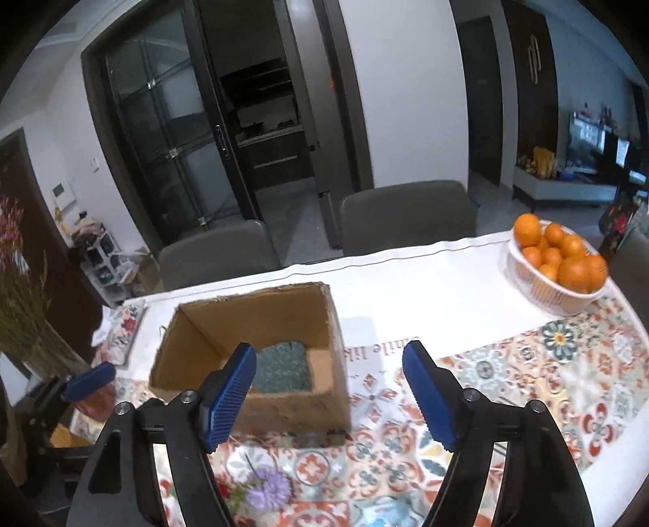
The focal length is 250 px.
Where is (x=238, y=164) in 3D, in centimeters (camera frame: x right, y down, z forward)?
(-51.8, -65.9, 126.6)

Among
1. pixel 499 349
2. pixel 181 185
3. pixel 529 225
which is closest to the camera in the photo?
pixel 499 349

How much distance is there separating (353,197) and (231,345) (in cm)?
43.8

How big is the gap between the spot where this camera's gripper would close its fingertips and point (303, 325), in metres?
0.238

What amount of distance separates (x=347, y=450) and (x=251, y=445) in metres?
0.143

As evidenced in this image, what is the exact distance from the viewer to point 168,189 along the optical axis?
1328mm

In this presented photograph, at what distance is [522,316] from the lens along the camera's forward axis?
0.362 m

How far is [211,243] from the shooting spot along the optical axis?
61.2 centimetres

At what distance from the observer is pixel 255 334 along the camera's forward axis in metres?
0.375

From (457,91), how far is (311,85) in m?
0.810

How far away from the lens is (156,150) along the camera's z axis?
1135mm

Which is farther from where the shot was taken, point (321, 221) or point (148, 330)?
point (321, 221)

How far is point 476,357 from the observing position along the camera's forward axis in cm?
33.6

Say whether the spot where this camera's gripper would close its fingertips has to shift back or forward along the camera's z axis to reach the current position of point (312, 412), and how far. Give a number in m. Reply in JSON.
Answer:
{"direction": "forward", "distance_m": 0.108}

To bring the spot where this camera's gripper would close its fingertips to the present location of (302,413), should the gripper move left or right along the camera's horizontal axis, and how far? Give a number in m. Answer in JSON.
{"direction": "left", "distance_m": 0.028}

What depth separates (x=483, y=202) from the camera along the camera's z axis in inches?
80.63

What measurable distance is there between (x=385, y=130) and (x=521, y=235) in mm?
968

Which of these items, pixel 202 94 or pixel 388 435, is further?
pixel 202 94

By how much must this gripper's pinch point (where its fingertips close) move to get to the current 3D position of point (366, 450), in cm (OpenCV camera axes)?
(5.0, 19.2, 14.5)

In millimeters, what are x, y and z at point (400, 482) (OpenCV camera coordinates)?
(92, 257, 230)

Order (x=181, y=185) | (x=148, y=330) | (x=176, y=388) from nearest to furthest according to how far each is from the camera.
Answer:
(x=176, y=388)
(x=148, y=330)
(x=181, y=185)

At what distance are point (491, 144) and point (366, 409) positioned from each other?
3.069 meters

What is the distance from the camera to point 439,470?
8.95 inches

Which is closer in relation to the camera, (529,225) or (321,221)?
(529,225)

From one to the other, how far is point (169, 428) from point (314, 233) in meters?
2.133

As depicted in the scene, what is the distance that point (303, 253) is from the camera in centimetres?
195.4

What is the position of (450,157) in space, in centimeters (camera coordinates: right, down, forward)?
(68.8, -68.7, 117.4)
